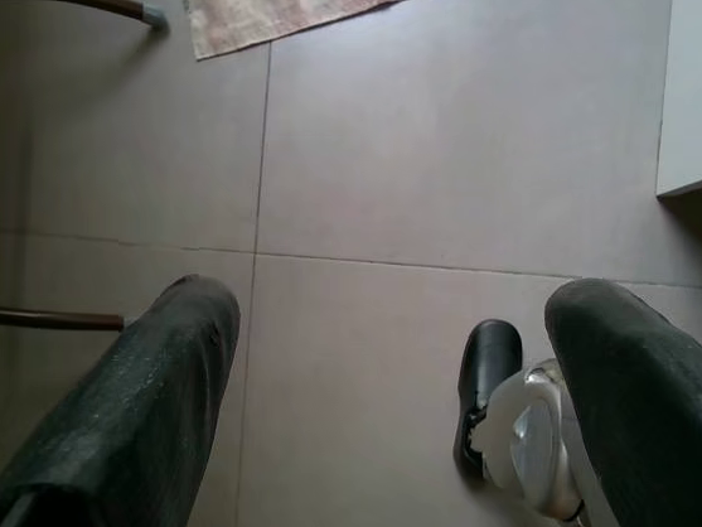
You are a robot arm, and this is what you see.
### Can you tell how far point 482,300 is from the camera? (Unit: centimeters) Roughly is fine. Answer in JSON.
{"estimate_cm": 64}

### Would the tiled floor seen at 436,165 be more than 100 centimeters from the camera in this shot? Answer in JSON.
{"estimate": false}

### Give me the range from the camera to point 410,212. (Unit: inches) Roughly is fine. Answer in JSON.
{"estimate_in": 26}

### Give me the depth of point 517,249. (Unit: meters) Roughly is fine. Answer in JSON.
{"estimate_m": 0.63}

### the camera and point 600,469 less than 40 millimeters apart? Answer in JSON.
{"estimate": false}

